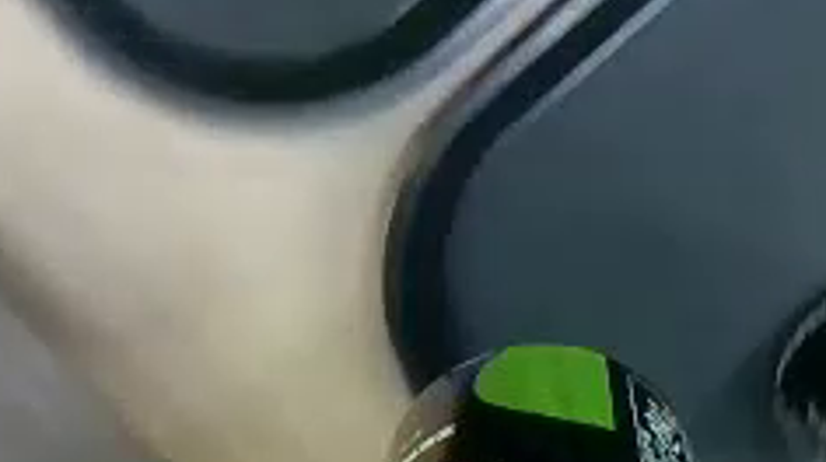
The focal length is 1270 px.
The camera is 29 cm above the table.
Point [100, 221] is 0 cm above the table.
